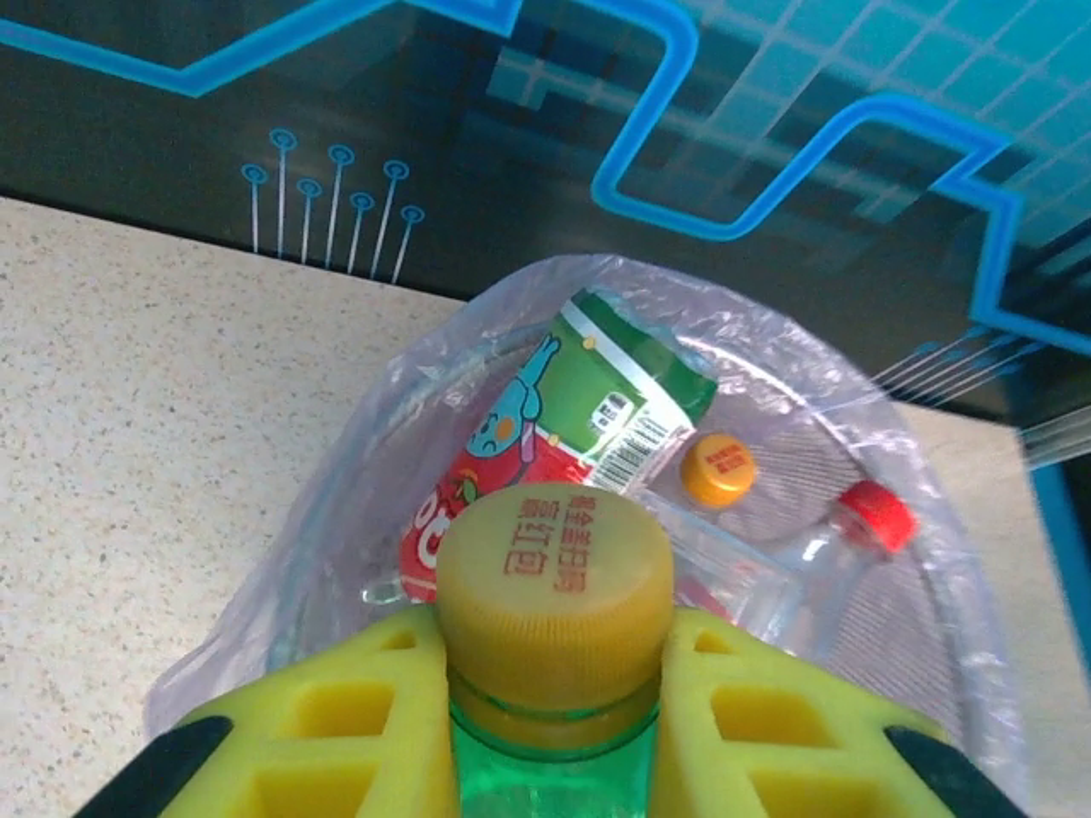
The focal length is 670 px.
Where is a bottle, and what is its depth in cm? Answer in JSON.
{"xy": [554, 575], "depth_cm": 7.5}
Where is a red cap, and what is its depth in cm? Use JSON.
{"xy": [870, 501], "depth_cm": 26.8}
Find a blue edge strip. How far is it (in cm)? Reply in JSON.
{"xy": [1054, 498], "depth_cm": 77.5}
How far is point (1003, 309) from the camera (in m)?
0.580
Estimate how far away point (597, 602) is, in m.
0.071
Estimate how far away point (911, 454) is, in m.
0.278
